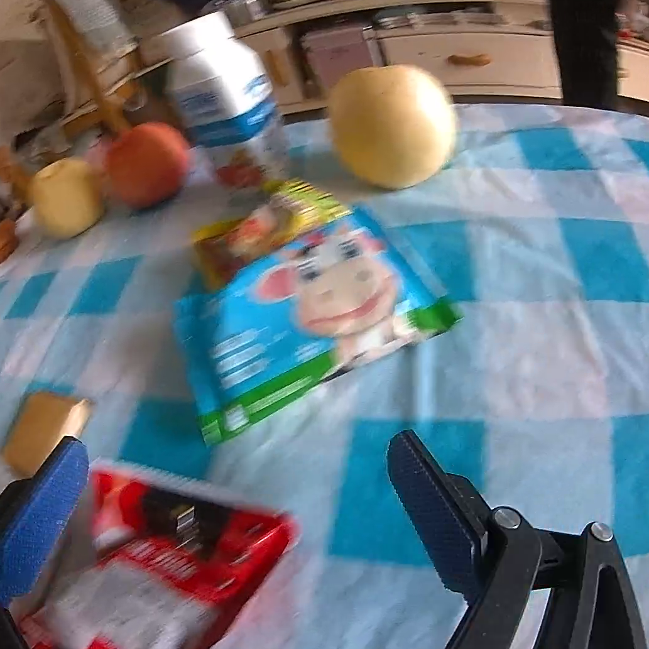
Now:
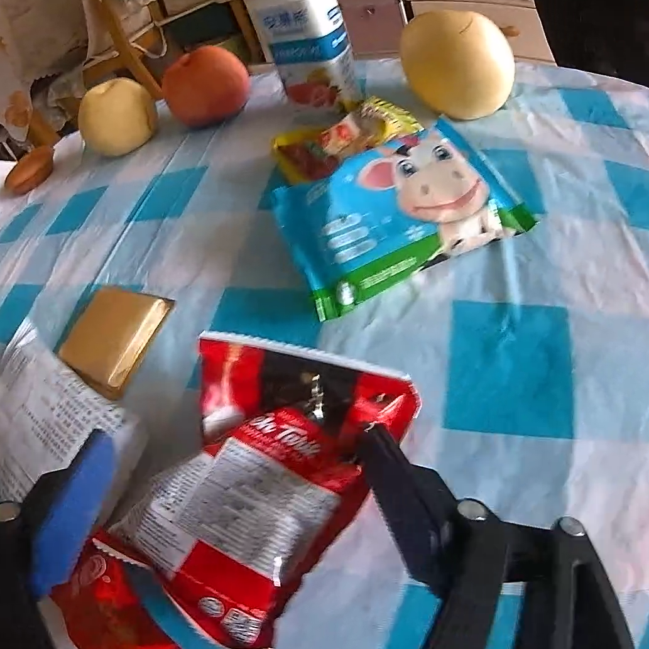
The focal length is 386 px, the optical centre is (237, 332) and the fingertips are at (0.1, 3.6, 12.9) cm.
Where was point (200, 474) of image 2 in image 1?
[95, 583]
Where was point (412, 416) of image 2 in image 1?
[285, 547]
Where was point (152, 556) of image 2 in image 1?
[61, 643]
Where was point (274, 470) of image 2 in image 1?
[159, 584]
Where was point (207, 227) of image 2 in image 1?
[131, 327]
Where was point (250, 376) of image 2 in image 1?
[131, 506]
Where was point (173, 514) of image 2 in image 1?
[76, 612]
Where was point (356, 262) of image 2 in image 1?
[244, 385]
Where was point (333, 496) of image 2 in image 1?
[213, 609]
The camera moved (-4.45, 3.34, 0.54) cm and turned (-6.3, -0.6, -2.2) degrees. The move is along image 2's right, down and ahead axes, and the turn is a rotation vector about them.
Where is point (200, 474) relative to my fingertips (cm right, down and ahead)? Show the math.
Same point in image 1: (95, 583)
Lens distortion: too large to triangulate
Depth by eye: about 12.3 cm
Right of the camera: about -1.2 cm
Down from the camera: about 4.8 cm
From the fingertips = (right, down, depth) - fingertips = (-1.2, 4.8, 12.3) - (0.1, 3.6, 12.9) = (-1.3, 1.2, -0.6) cm
Between the fingers? yes
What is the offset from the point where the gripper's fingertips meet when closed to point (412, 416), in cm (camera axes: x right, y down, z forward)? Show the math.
Same point in image 1: (285, 547)
Lens distortion: too large to triangulate
Depth by eye: about 12.2 cm
Right of the camera: about 6.1 cm
Down from the camera: about 2.9 cm
From the fingertips = (right, down, depth) - fingertips = (6.1, 2.9, 12.2) - (0.1, 3.6, 12.9) = (6.0, -0.7, -0.7) cm
Between the fingers? no
